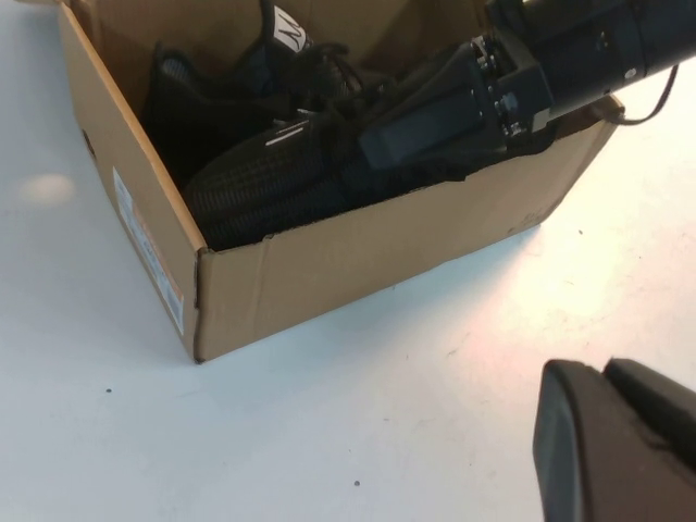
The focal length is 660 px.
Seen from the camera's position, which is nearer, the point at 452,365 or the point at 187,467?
the point at 187,467

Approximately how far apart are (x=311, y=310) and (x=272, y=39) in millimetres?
188

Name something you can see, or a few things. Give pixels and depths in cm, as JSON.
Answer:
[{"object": "box", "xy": [359, 256], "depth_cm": 41.4}]

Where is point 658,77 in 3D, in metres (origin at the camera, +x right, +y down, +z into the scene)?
(0.338, -0.214, 0.718)

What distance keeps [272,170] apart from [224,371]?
139 millimetres

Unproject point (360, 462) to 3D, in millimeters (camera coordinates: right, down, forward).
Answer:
(10, 117, 413)

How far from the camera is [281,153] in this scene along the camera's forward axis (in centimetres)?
37.9

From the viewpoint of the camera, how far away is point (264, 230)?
0.38 metres

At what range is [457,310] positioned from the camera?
1.613 feet

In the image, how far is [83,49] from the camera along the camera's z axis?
39.8 centimetres

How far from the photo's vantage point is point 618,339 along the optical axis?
19.78 inches

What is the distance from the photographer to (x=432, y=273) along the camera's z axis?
1.664 ft

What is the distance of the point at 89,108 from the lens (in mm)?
436

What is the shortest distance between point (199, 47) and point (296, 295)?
0.21 m

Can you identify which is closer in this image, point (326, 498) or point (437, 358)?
point (326, 498)

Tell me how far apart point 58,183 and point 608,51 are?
1.252ft

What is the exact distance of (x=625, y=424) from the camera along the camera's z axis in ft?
0.25

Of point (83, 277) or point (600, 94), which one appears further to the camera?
point (83, 277)
